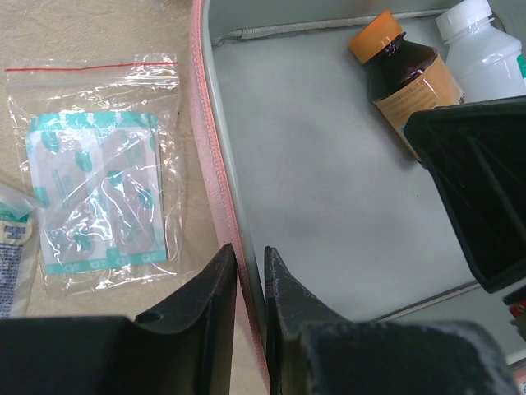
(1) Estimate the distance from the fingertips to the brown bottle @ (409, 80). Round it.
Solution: 0.13 m.
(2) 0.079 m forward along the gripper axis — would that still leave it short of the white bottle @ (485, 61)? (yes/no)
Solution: Yes.
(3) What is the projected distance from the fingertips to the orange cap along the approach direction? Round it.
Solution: 0.12 m.
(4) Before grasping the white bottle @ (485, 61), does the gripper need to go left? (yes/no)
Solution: No.
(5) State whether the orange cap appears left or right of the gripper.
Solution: Right.
